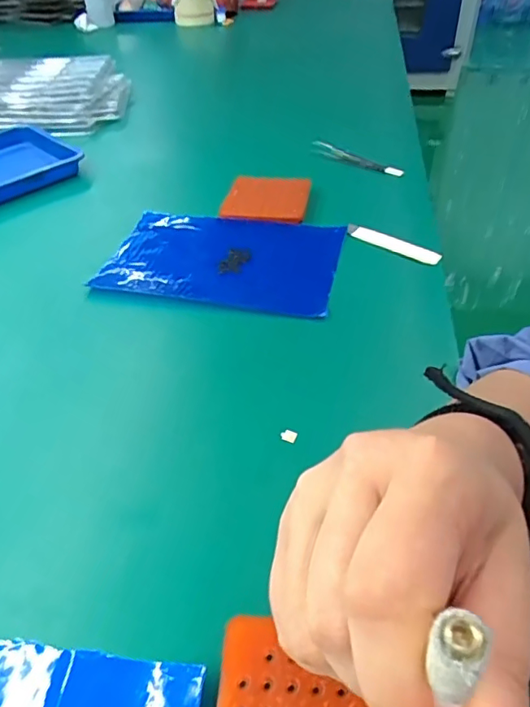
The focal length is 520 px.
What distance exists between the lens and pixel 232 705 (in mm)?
177

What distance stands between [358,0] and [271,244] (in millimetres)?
1499

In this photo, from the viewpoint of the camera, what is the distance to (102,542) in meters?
0.30

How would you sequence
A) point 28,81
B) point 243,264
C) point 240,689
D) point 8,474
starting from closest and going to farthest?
1. point 240,689
2. point 8,474
3. point 243,264
4. point 28,81

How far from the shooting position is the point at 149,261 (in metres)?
0.51

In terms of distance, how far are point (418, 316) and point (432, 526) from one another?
33.6cm

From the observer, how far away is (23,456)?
0.35 meters

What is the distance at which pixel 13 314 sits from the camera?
1.558 feet

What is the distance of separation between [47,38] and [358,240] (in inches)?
47.28

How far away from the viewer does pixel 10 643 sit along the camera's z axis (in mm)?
259

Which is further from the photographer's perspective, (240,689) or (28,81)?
(28,81)

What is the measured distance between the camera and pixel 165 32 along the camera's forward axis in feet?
4.45

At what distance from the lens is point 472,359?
36.6 cm

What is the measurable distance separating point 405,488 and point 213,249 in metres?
0.43

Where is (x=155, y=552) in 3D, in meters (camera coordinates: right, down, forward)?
(-0.061, 0.111, 0.290)

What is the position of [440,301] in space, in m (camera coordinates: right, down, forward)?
(0.152, -0.045, 0.447)

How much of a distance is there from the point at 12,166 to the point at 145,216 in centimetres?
25.6

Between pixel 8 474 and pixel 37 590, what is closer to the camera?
pixel 37 590

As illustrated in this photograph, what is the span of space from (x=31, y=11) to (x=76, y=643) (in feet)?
5.22

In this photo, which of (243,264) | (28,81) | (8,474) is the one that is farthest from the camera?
(28,81)

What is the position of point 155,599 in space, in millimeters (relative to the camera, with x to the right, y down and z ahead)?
(-57, 129, 272)

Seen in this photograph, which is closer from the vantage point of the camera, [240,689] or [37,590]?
[240,689]

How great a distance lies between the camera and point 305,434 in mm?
345
